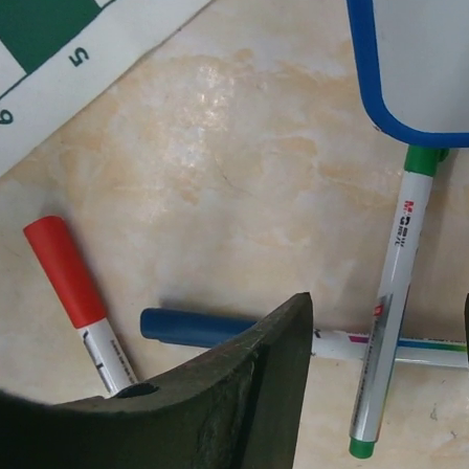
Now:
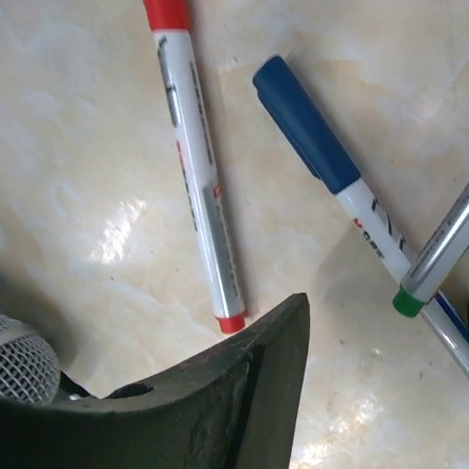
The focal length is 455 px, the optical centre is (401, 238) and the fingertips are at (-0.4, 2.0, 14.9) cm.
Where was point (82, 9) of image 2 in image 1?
[18, 321]
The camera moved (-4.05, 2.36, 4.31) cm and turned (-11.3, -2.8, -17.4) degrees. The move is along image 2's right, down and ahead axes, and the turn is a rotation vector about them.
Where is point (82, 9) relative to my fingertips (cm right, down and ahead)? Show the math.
Match in image 1: (18, 321)
Lens distortion: small
With the camera's turn undone = (18, 321) rotated by (11.3, 2.8, 17.4) degrees = (58, 119)
Parallax in y = 119 − 9 = 110 px
Pixels from centre = 119 − 238 = -119 px
Depth = (focal length × move down − pixels from centre × move ahead) ÷ parallax = (455 × 2.36 − (-119) × 4.31) ÷ 110 = (1073.8 − (-512.89)) ÷ 110 = 1586.69 ÷ 110 = 14.4 cm
Right of the camera ≈ -10.3 cm
Down from the camera ≈ -7.4 cm
From the fingertips = (right, down, depth) − fingertips = (-10.3, -7.4, 14.4) − (-0.4, 2.0, 14.9) = (-9.9, -9.4, -0.5) cm
Between the fingers? no
